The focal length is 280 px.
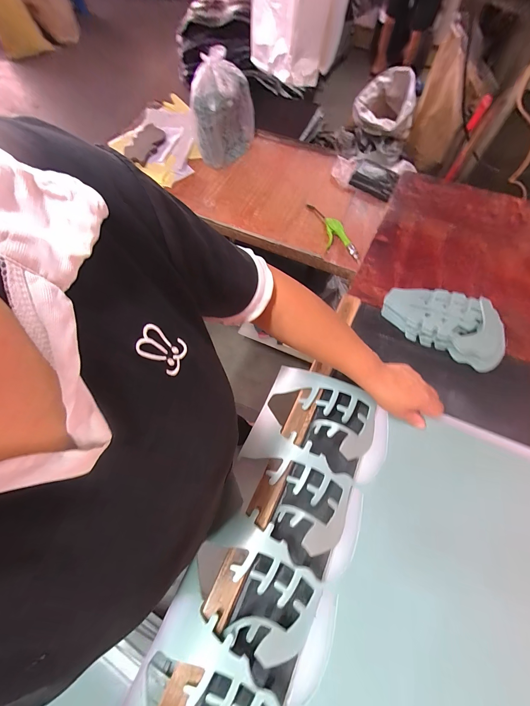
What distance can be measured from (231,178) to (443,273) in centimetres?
83.0

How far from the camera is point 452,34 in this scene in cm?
160.4

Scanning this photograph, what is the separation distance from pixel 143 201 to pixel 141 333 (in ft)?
0.291

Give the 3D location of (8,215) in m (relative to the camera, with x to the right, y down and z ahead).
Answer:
(-0.129, -0.069, 0.143)

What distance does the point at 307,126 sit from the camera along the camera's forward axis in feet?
6.462

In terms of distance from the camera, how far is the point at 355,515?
0.393 meters

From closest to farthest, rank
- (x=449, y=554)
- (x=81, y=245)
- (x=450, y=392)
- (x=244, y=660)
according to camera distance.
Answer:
(x=81, y=245), (x=244, y=660), (x=449, y=554), (x=450, y=392)

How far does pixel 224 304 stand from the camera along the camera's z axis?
302 millimetres

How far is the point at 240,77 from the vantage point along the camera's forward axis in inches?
35.07

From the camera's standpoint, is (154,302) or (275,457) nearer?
(154,302)

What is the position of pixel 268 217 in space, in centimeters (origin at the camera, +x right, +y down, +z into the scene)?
(1.2, -45.2, 94.7)

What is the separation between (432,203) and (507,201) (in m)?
0.174

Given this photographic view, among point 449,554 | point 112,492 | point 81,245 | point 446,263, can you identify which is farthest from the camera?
point 446,263

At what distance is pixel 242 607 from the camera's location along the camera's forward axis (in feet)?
1.207

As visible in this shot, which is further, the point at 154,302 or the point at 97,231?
the point at 154,302

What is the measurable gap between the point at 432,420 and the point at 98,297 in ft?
1.476

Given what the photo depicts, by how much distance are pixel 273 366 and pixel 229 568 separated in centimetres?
113.8

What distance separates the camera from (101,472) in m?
0.182

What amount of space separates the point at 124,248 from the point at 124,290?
0.088 feet

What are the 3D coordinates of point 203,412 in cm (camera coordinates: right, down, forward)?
(-5.3, 5.1, 24.3)

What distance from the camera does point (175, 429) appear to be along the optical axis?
219 mm

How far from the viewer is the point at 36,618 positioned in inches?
6.58
